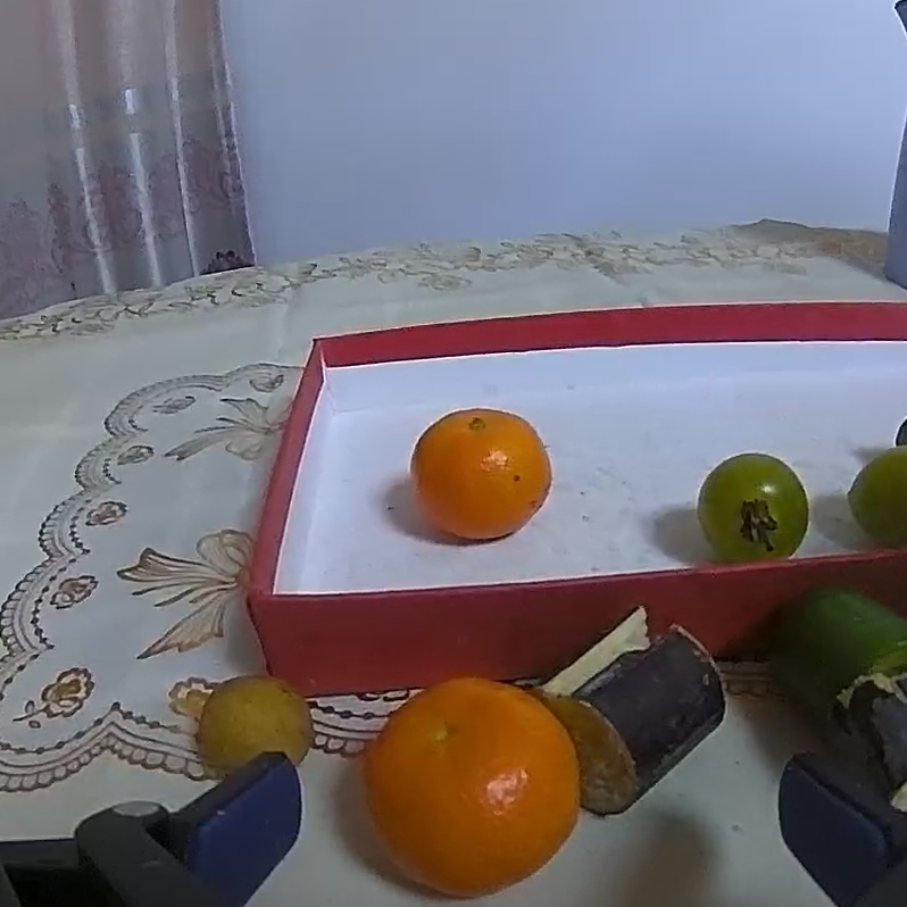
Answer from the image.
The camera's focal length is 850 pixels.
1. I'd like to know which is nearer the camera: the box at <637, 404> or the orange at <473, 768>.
The orange.
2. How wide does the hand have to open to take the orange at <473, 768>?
0.041 m.
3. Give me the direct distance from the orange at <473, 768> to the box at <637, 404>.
0.230 m.
